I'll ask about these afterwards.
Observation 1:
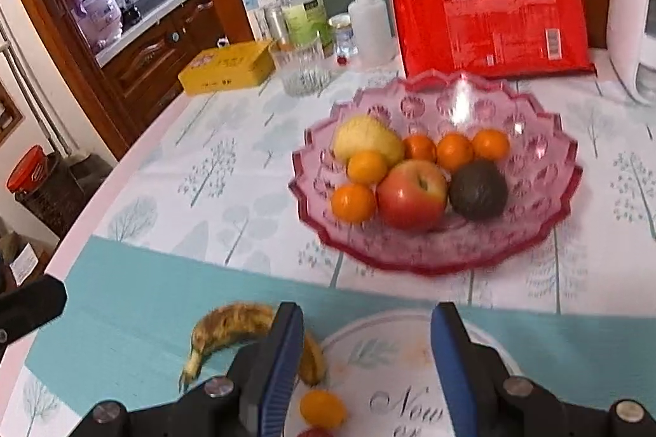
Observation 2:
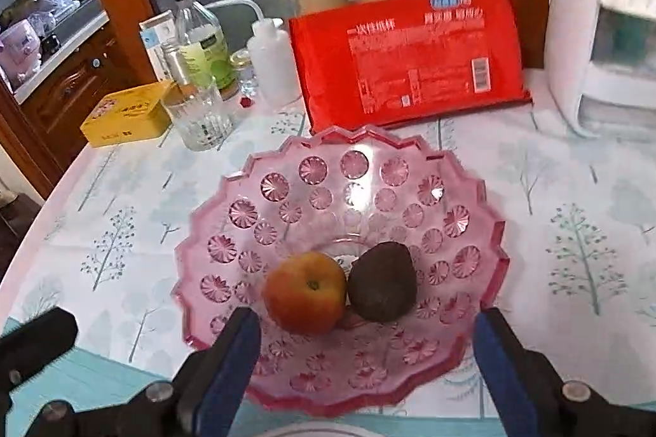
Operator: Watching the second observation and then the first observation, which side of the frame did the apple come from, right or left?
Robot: left
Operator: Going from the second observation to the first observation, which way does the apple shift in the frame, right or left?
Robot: right
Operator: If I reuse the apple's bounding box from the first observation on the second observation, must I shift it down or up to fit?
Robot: down
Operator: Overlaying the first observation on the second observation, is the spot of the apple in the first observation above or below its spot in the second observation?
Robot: above
